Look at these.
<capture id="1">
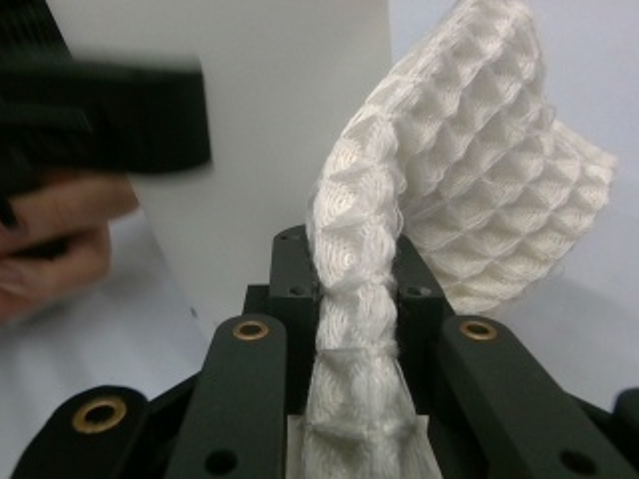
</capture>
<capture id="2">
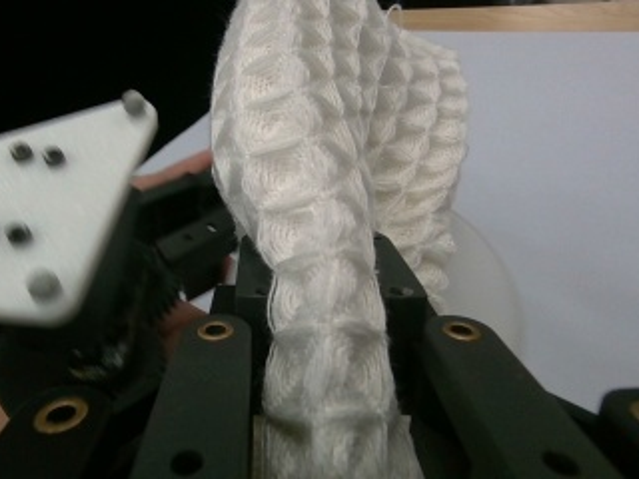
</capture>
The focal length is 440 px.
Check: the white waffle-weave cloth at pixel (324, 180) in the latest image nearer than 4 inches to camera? Yep
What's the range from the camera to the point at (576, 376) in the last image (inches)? The camera is separated from the point at (576, 376) in the last image by 8.3 inches.
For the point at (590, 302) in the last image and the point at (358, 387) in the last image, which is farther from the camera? For the point at (590, 302) in the last image versus the point at (358, 387) in the last image, the deeper object is the point at (590, 302) in the last image.
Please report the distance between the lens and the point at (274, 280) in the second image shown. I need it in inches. The depth of the point at (274, 280) in the second image shown is 3.1 inches.
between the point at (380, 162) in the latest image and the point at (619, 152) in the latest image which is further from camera Measured from the camera, the farther of the point at (380, 162) in the latest image and the point at (619, 152) in the latest image is the point at (619, 152) in the latest image.
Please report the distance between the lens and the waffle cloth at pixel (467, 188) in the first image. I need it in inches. In camera coordinates, the waffle cloth at pixel (467, 188) in the first image has a depth of 4.7 inches.
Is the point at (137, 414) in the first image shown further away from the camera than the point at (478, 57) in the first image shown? Nope
